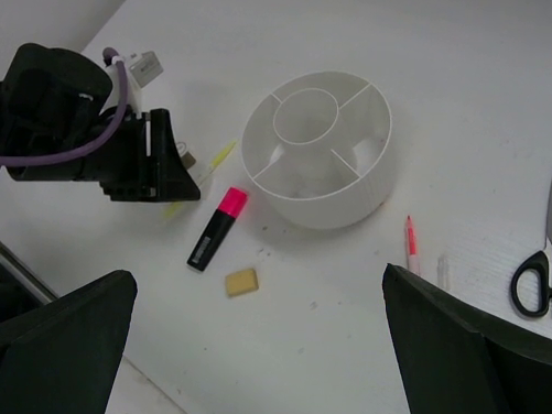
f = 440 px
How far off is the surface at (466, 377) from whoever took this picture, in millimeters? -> About 84 mm
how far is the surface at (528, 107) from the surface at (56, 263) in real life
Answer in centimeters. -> About 59.9 cm
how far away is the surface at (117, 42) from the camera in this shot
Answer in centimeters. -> About 75.5 cm
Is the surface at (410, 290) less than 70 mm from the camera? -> No
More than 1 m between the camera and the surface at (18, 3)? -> No
